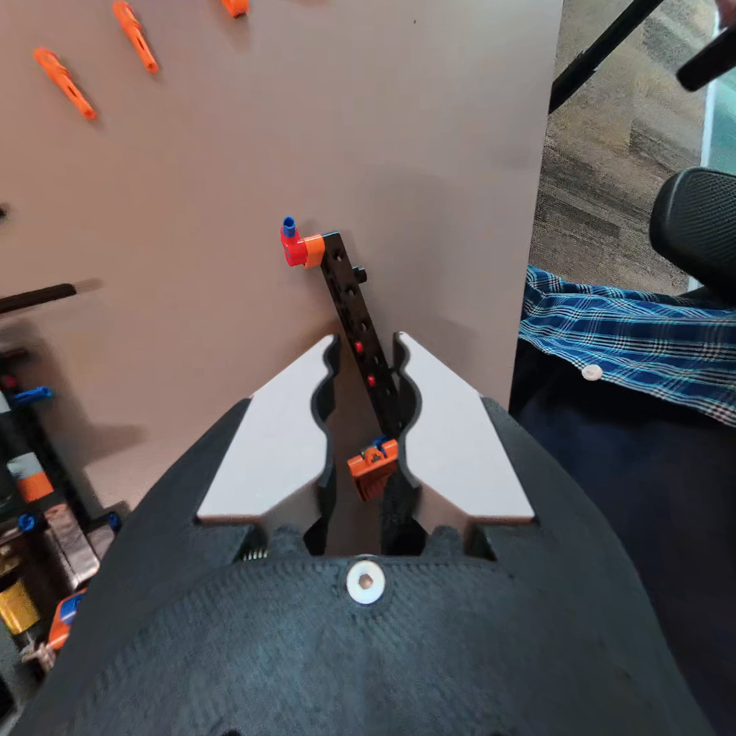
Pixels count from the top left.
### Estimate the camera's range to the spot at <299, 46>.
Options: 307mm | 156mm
156mm

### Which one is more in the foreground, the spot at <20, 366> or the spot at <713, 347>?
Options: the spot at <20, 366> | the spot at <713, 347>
the spot at <20, 366>

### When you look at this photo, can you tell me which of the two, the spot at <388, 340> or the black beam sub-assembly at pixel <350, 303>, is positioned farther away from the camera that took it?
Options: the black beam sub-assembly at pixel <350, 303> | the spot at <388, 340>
the spot at <388, 340>

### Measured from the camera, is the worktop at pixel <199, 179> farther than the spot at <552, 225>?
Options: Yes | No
No

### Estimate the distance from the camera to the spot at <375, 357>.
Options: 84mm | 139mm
139mm

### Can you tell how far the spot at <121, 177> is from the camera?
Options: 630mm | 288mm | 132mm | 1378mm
132mm

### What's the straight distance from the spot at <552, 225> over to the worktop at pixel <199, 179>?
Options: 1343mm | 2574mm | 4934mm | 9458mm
1343mm

